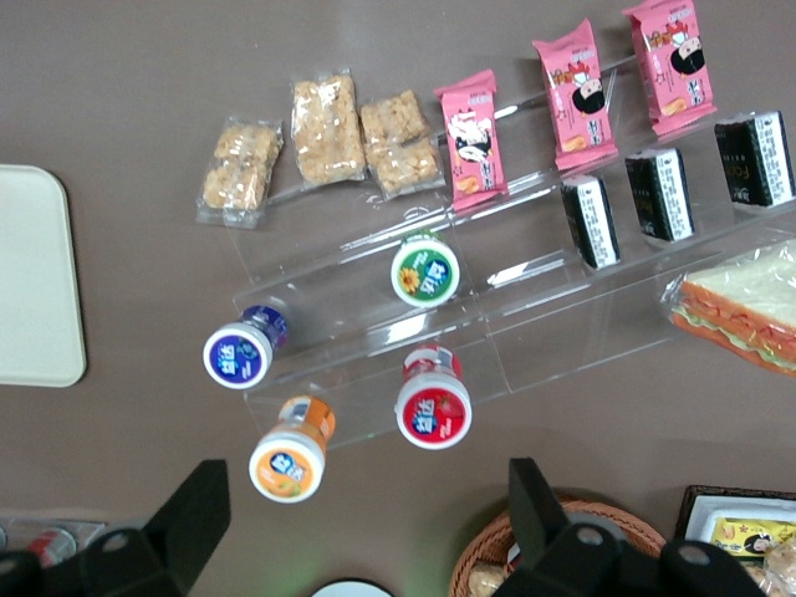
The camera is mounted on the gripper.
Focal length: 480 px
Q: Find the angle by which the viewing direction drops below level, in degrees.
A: 76 deg
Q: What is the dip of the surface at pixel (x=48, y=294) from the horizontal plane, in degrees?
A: 0 deg
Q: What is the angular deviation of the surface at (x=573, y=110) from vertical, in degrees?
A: 87 deg
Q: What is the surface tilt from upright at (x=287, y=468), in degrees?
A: 89 deg
